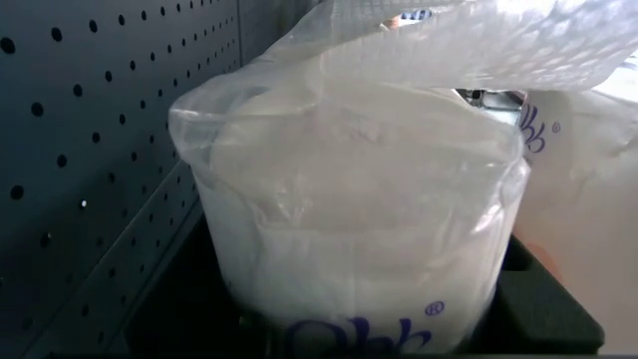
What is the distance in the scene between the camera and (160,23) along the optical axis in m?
0.223

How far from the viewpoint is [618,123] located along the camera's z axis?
12.5 centimetres

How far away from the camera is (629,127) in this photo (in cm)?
12.1

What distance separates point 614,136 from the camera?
12.5 centimetres

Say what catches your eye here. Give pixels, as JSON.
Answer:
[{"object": "pegboard", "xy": [81, 150]}]
